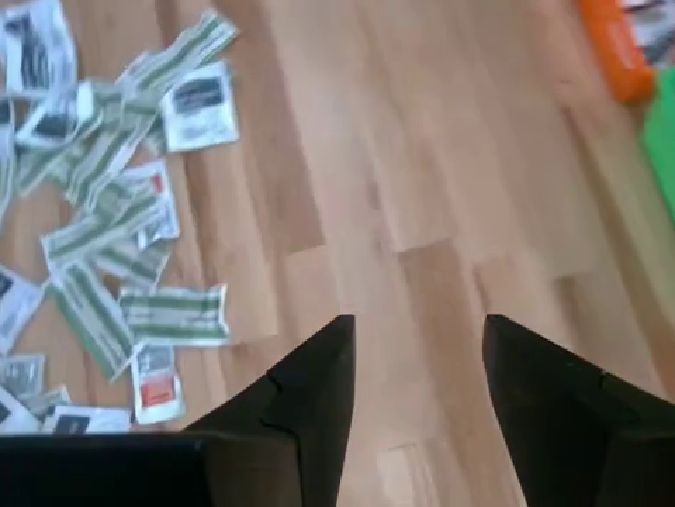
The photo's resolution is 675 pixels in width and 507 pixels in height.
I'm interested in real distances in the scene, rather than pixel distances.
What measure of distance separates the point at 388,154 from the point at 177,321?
7.17 inches

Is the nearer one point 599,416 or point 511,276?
point 599,416

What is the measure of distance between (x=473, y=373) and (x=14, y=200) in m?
0.350

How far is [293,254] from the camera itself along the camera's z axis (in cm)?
31.3

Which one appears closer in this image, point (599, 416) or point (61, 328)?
point (599, 416)

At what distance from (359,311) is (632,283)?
0.174 meters

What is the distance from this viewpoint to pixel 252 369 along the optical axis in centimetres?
30.4

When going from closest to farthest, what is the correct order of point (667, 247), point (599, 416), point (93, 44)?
point (599, 416) → point (667, 247) → point (93, 44)

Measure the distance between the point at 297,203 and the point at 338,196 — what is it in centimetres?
2.9

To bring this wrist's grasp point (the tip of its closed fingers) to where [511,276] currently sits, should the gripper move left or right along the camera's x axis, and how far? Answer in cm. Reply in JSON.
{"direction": "right", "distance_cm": 9.0}

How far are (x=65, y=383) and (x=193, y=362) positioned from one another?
0.090 metres

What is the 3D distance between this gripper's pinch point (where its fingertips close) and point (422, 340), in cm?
18.6

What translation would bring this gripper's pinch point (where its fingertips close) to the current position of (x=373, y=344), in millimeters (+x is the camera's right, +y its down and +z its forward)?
(2, 40, 185)

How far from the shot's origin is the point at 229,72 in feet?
1.139

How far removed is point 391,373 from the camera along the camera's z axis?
0.287 metres

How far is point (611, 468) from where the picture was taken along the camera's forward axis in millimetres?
54

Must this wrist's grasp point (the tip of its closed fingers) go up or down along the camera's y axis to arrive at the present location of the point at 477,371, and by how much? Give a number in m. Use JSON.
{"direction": "down", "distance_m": 0.055}

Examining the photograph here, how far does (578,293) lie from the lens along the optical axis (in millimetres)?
274

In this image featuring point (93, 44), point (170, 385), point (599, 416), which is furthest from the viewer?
point (93, 44)

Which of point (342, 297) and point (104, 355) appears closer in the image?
point (342, 297)

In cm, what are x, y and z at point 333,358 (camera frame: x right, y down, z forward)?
(0.0, 1.8, 8.1)

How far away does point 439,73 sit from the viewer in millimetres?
318

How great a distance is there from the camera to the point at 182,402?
1.010ft

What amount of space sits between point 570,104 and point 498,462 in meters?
0.238

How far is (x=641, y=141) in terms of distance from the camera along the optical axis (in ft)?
0.923

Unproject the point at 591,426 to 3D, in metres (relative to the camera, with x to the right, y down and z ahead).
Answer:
(0.034, 0.023, 0.058)

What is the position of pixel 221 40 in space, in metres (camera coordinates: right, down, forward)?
(-0.087, -0.161, 0.352)
